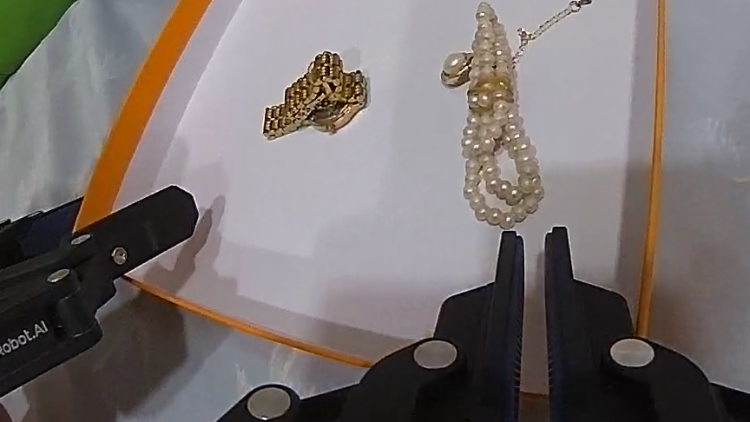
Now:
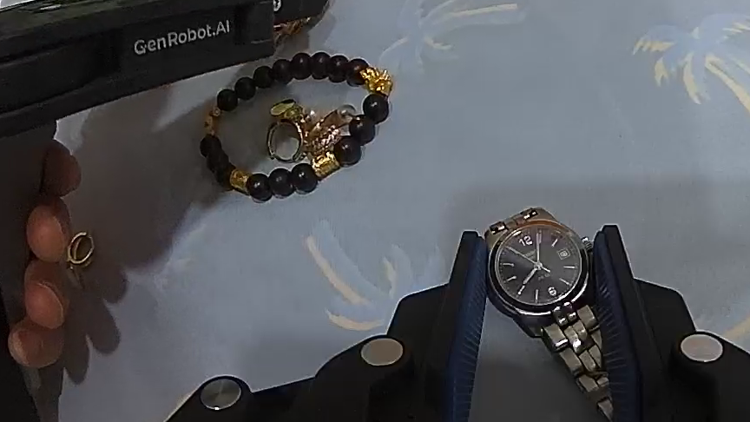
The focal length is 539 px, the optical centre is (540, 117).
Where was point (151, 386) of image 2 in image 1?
out of view
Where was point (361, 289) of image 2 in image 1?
out of view
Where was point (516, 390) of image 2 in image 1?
out of view
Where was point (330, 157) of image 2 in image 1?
out of view
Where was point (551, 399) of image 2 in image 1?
out of view
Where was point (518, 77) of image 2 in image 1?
out of view
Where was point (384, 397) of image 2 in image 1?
on the gripper
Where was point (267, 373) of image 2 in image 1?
out of view
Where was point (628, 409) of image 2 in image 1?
on the gripper
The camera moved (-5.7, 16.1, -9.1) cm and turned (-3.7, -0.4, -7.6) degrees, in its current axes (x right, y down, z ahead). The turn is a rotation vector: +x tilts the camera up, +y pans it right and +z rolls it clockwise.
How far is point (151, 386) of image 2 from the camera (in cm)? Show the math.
In image 1: out of view, so can't triangulate
Estimated depth: about 11.6 cm
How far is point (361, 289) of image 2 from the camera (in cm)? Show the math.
In image 1: out of view, so can't triangulate
Estimated depth: about 13.0 cm
